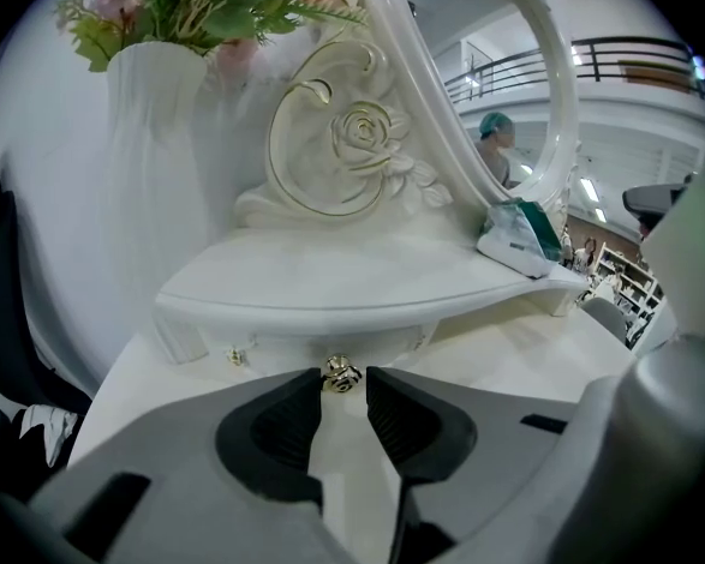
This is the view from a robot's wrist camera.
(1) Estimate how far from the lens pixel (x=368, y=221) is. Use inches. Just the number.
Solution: 7.8
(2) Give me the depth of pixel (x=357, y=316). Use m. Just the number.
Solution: 0.076
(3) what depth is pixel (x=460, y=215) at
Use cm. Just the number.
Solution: 22.4
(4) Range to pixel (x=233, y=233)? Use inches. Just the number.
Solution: 6.1
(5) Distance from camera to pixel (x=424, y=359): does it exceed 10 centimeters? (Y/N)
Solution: Y.
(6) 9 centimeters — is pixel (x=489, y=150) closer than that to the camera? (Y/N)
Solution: N.
